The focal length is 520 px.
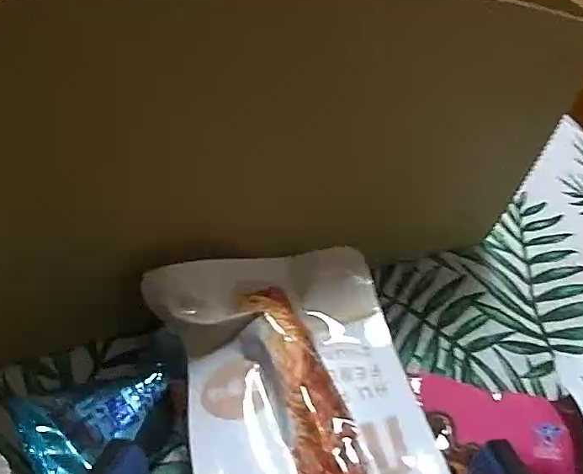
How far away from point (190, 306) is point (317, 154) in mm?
54

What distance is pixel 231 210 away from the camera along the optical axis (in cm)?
14.7

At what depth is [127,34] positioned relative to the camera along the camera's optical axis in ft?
0.30

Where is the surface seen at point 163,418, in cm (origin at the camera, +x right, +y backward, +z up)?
(-3.6, -13.3, -4.9)

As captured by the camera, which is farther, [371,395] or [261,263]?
[261,263]

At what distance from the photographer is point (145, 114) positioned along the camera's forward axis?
0.11 metres

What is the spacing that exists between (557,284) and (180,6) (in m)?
0.22

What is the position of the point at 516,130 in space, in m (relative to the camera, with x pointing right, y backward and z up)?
(0.082, -0.176, 0.041)

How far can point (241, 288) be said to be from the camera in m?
0.14

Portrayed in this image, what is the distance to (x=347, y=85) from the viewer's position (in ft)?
0.42

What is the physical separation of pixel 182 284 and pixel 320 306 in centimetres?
4.1

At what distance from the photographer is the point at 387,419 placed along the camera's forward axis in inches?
4.91

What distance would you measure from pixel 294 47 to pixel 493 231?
0.564 ft

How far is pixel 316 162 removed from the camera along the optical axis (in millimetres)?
146

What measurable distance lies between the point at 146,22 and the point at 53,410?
106mm

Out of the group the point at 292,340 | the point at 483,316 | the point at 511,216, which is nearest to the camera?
the point at 292,340

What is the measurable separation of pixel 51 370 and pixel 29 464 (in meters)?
0.03

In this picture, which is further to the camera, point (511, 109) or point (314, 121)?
point (511, 109)

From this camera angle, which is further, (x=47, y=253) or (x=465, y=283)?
(x=465, y=283)

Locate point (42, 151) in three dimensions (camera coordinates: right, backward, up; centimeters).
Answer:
(-5.4, -10.3, 2.0)

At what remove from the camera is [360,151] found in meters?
0.15

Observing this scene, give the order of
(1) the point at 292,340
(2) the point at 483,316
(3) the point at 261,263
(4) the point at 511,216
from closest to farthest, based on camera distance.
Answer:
(1) the point at 292,340
(3) the point at 261,263
(2) the point at 483,316
(4) the point at 511,216

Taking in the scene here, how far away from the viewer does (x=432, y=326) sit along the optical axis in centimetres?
19.7
